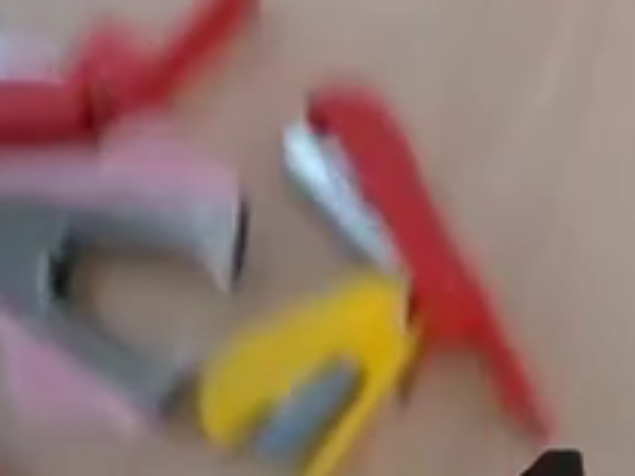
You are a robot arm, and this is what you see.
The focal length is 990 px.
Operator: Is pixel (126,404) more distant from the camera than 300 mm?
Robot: No
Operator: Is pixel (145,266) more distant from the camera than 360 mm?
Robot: No
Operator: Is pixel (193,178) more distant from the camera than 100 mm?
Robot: Yes
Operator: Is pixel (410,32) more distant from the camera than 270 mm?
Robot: No
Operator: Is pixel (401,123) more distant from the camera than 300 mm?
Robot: No
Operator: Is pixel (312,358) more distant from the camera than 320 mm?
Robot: No
